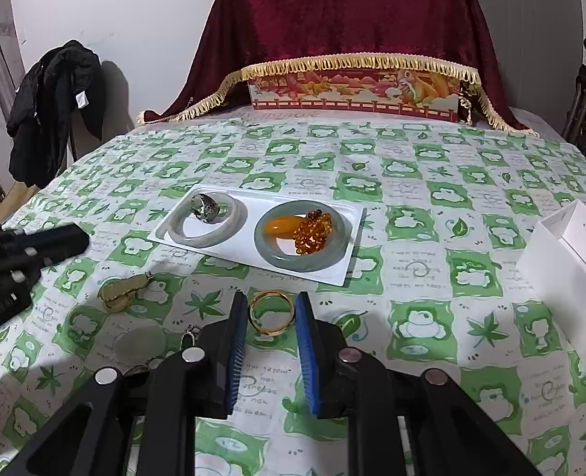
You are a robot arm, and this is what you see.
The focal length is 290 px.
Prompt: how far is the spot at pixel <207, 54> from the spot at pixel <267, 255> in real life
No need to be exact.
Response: 18 in.

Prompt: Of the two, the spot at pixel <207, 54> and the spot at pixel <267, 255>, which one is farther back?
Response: The spot at pixel <207, 54>.

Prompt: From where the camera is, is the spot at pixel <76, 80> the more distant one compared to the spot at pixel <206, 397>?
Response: Yep.

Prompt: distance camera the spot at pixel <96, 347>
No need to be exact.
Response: 6 in.

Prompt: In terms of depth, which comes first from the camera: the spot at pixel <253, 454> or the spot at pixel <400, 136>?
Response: The spot at pixel <253, 454>.

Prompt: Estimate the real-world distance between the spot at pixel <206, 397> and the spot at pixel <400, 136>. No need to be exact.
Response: 15 in.

